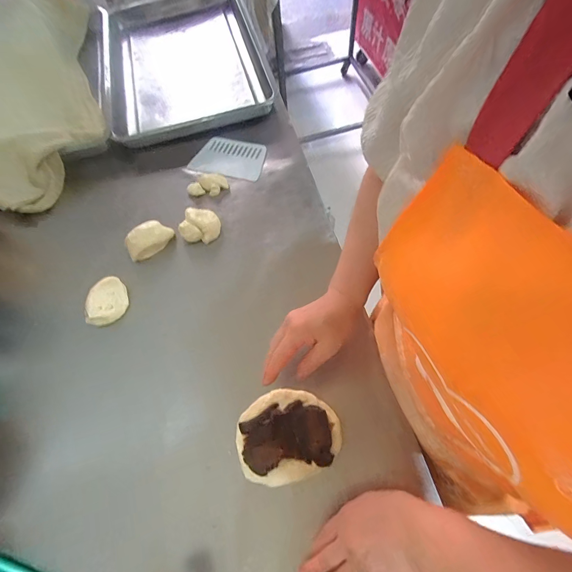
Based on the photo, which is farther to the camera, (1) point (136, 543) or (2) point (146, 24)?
(2) point (146, 24)

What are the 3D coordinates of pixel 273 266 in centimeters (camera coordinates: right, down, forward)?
(-2.4, -3.8, 62.9)

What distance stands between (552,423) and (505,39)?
20.7 centimetres

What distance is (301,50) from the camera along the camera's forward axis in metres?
1.559

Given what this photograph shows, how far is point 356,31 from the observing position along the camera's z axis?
1.647 m

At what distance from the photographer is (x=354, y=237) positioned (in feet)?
1.408

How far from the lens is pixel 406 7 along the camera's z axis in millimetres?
1246

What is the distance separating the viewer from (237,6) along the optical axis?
0.926 meters

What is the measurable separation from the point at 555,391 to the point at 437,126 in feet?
0.569

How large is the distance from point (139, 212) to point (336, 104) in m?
1.398

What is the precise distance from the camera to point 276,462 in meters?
0.441

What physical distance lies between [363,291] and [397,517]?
0.808ft

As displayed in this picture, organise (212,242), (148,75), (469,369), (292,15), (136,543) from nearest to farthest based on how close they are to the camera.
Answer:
(469,369) → (136,543) → (212,242) → (148,75) → (292,15)

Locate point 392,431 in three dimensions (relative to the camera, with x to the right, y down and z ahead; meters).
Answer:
(0.161, 0.219, 0.487)

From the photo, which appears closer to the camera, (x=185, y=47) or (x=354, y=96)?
(x=185, y=47)

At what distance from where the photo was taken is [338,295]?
42.6cm

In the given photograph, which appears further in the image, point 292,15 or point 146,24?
point 292,15

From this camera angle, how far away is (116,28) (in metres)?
0.788

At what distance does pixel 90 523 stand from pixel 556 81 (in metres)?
0.664

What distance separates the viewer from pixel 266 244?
2.056 ft

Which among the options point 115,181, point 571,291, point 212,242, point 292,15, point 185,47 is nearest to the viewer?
point 571,291

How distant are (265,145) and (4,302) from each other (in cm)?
63.1

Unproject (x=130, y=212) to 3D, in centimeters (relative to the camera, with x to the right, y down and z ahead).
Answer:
(-32.3, -15.2, 67.2)
